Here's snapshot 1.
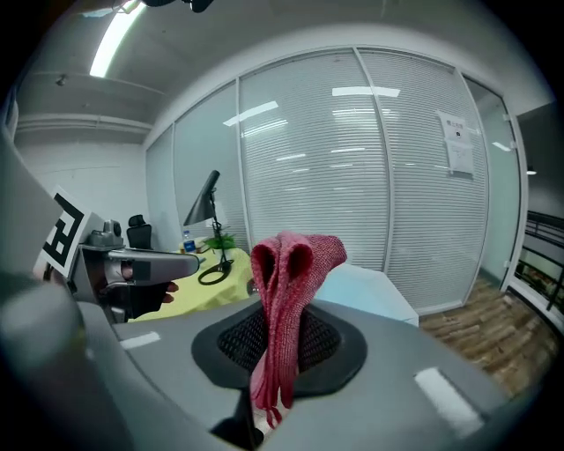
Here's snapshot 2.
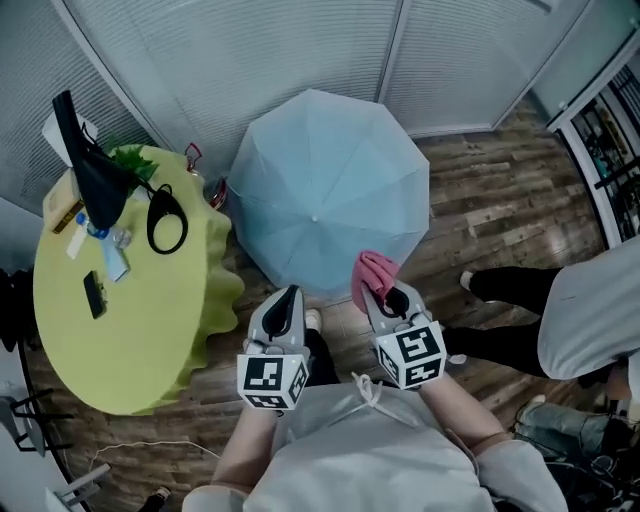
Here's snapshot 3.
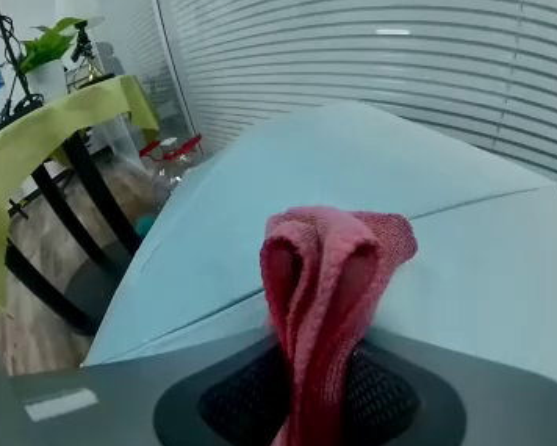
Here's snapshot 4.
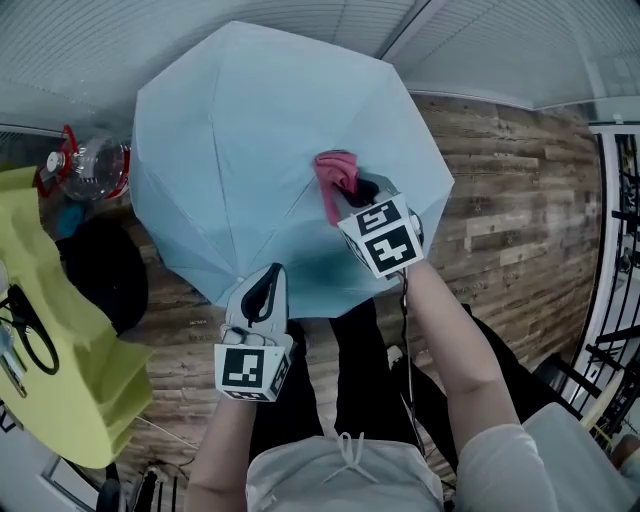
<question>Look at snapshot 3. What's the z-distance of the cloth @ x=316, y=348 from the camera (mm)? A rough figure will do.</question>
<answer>76</answer>
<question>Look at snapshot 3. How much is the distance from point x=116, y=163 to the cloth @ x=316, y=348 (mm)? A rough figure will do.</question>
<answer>2895</answer>
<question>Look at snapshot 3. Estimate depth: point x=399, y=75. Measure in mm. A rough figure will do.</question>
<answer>331</answer>
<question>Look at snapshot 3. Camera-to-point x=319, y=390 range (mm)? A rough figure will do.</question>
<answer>76</answer>
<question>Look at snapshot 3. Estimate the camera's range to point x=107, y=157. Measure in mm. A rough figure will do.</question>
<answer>2525</answer>
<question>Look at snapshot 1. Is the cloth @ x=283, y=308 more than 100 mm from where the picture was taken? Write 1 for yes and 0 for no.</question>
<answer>0</answer>
